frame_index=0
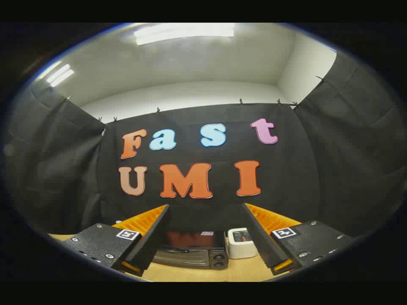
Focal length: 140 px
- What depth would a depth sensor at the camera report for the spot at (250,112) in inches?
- 38.2 inches
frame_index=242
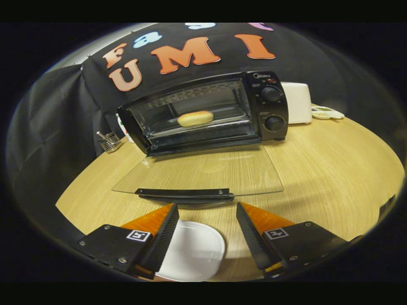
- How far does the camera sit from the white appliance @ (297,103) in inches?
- 9.2 inches
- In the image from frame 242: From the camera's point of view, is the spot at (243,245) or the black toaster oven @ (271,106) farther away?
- the black toaster oven @ (271,106)
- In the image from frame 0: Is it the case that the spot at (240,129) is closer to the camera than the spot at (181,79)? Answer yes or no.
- yes
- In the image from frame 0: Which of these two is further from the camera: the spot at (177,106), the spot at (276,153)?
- the spot at (177,106)
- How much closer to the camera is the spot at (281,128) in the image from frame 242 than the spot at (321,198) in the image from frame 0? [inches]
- 13.8 inches
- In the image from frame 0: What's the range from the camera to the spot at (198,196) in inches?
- 28.1 inches
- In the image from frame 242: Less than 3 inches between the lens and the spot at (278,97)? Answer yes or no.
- no
